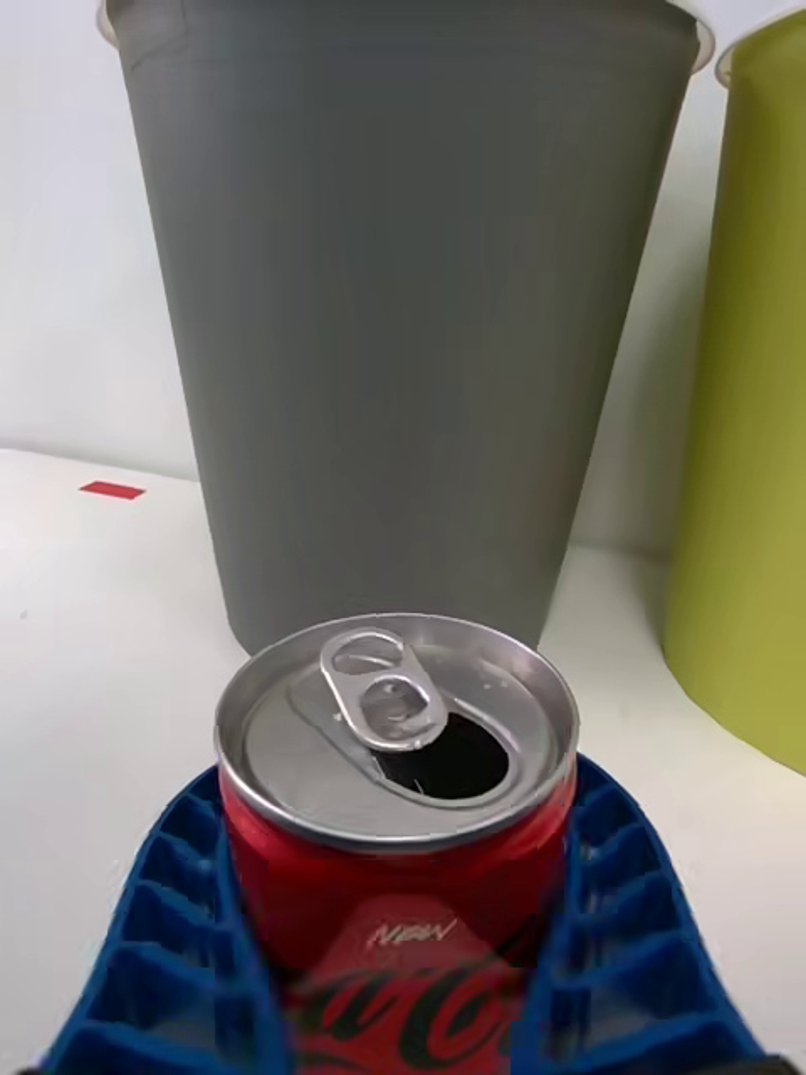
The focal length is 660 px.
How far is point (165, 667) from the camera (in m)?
0.276
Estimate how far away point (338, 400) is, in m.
0.203
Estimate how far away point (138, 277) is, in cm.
43.0
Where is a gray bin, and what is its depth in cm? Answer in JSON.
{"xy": [403, 303], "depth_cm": 18.7}
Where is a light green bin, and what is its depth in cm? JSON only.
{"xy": [754, 420], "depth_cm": 21.6}
